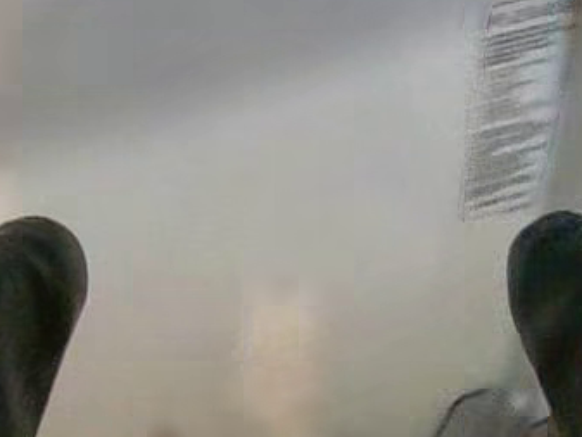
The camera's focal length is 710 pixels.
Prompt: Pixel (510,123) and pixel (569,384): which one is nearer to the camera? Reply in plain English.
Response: pixel (569,384)

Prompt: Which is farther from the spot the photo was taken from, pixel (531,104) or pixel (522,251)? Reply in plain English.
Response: It would be pixel (531,104).

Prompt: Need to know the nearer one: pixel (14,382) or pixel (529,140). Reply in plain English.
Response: Pixel (14,382).

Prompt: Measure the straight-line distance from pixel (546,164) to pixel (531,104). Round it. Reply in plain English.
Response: About 0.03 m, straight-line.

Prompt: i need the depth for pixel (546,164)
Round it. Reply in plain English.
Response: The depth is 0.26 m.

